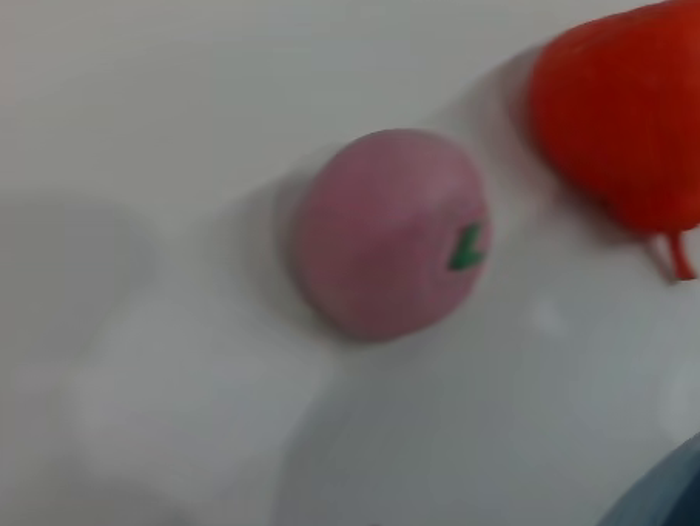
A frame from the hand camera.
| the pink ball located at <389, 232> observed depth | 0.27 m |
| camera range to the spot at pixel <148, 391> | 0.28 m |
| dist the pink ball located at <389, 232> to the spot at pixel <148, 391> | 0.09 m |
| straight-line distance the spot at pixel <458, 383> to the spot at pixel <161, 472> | 0.10 m |
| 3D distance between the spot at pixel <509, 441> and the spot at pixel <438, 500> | 0.03 m |
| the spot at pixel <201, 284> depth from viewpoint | 0.30 m |
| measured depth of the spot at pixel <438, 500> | 0.29 m |
